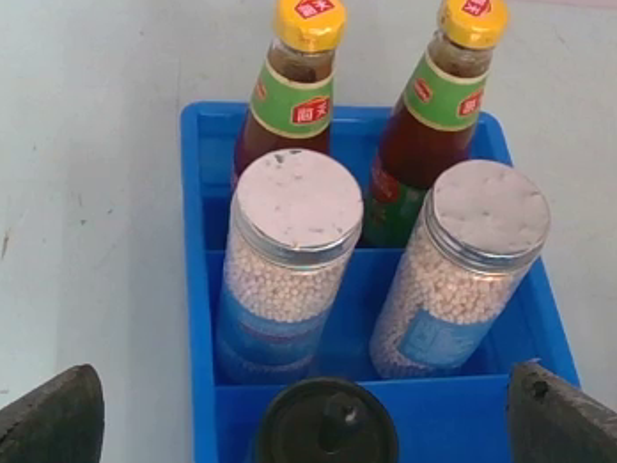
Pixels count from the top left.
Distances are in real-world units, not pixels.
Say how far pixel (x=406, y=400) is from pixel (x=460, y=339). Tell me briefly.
Best guess: 4.9 cm.
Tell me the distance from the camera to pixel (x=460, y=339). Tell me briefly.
39.8 cm from the camera.
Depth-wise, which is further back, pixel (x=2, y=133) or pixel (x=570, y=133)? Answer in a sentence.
Pixel (x=570, y=133) is the farther one.
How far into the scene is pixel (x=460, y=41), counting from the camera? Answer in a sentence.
Pixel (x=460, y=41) sits about 37.4 cm away.
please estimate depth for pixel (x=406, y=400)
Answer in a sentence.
That's 41.8 cm.
